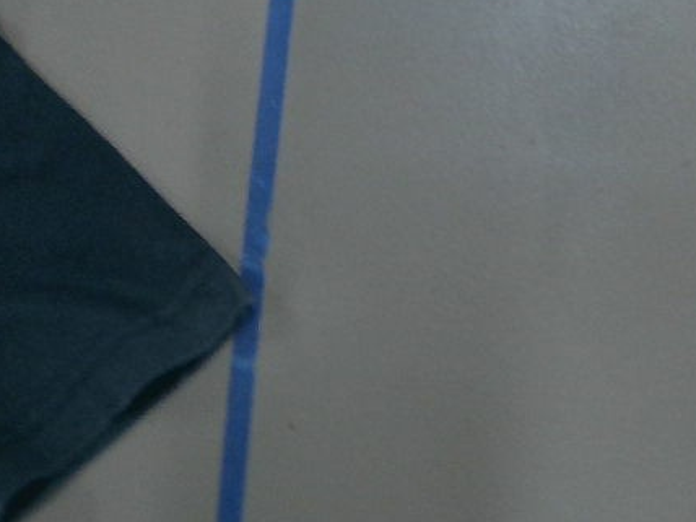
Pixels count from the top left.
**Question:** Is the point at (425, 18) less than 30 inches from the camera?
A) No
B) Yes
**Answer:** B) Yes

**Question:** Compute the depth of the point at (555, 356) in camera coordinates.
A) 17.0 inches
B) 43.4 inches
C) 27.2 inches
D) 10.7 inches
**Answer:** D) 10.7 inches

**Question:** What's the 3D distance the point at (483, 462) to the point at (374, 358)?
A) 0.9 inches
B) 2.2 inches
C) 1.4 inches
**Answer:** B) 2.2 inches

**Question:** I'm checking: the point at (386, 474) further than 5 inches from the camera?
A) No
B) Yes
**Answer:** B) Yes

